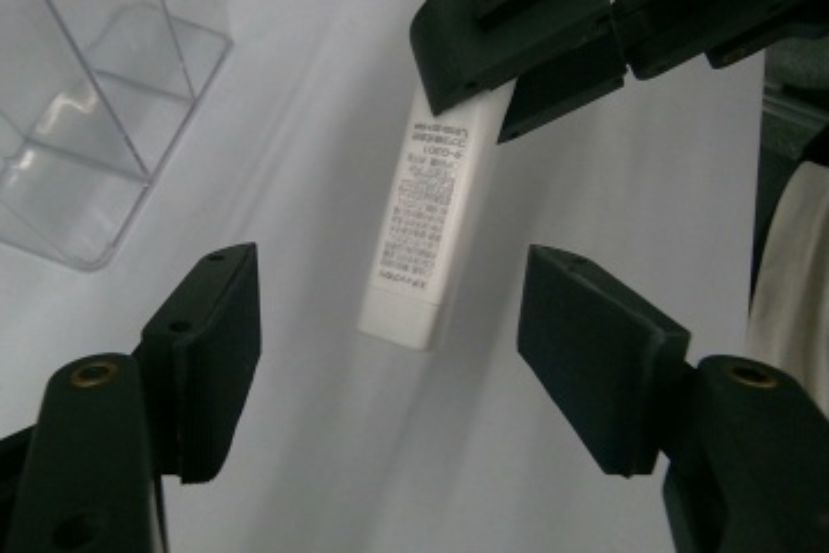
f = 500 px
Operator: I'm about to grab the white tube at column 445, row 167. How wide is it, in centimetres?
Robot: 2 cm
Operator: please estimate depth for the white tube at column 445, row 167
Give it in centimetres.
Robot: 12 cm
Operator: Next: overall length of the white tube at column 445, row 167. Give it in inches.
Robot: 2 in
